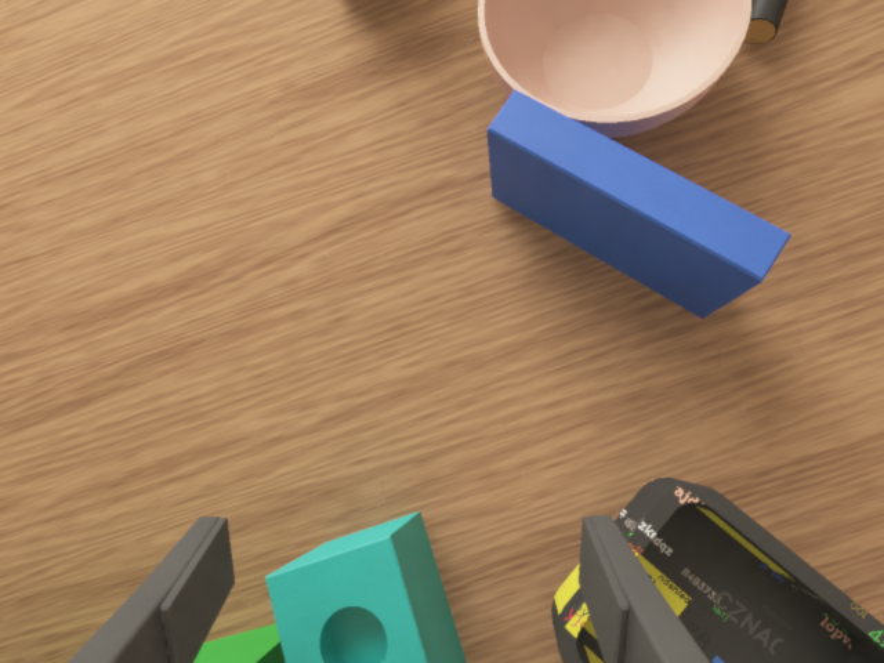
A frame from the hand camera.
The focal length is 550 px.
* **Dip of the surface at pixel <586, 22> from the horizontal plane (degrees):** 1
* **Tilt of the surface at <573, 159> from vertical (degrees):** 90
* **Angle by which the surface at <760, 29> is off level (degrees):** 90
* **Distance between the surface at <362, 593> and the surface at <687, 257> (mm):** 142
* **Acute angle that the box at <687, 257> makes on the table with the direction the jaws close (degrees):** 35
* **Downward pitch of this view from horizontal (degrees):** 77
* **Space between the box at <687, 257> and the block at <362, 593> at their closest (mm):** 121
